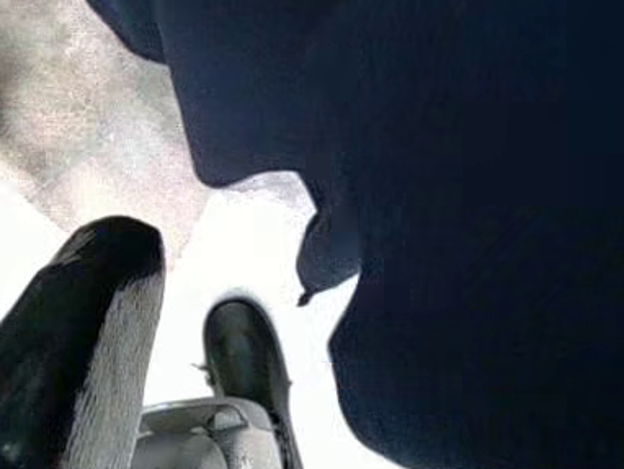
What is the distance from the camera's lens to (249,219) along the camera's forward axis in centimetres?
61.6

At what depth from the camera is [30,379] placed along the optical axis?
62mm

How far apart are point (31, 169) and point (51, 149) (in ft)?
0.088

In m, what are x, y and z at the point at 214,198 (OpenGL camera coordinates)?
(-0.091, 0.034, -0.613)

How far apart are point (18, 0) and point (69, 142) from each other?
146mm

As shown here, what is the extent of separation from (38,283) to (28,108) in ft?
1.953

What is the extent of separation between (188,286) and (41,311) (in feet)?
1.838

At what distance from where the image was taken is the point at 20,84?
1.975 ft

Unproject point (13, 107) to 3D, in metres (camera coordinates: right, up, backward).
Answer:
(-0.286, 0.122, -0.604)

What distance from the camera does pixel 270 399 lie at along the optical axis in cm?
57.1

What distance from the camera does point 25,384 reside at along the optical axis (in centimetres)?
6.2

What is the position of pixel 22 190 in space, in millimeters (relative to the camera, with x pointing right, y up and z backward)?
(-278, 42, -612)

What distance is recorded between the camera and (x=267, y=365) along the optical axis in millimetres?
588

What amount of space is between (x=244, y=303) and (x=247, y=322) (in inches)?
0.77

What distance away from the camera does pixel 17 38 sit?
0.598 m

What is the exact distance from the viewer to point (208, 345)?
60.9 cm

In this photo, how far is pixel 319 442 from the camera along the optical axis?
0.630 metres
